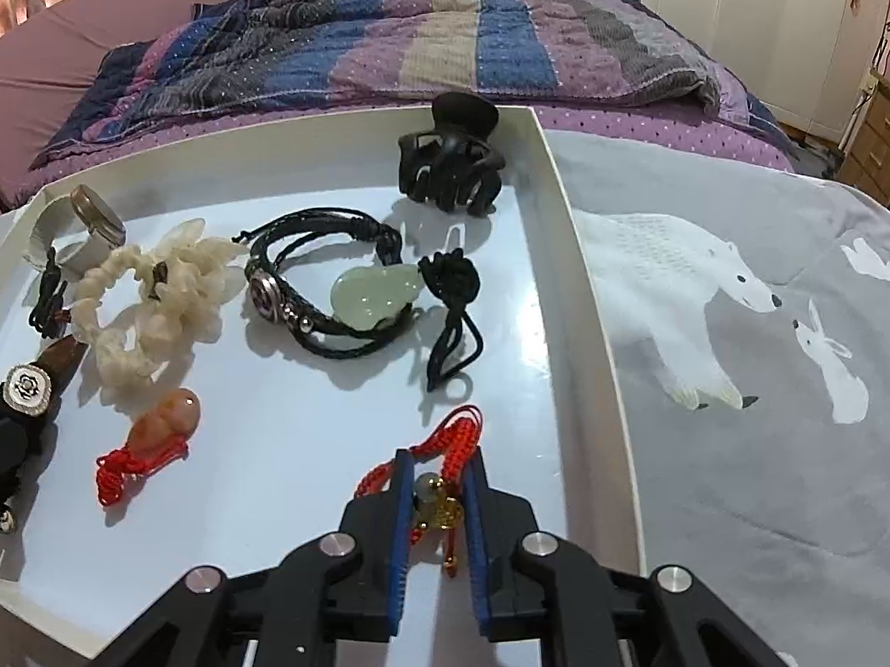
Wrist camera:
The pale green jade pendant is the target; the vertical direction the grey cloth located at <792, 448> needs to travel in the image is up.
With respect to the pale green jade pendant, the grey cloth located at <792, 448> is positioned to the right in the frame.
